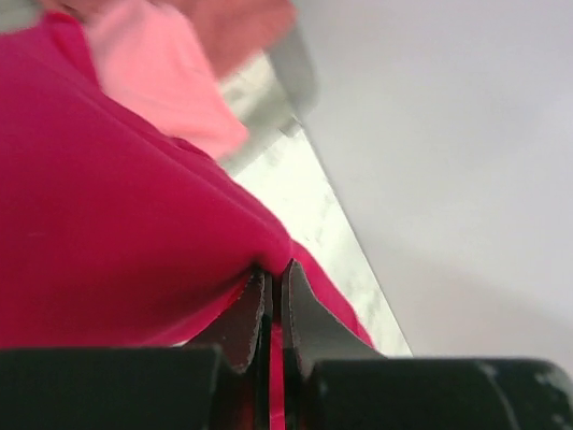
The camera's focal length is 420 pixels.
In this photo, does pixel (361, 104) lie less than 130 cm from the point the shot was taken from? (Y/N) Y
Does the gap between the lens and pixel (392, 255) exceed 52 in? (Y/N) N
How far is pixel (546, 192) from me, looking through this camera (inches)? 22.8
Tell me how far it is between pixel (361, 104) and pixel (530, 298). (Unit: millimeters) 439
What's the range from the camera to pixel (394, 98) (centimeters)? 60.4
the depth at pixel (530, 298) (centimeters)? 71.6
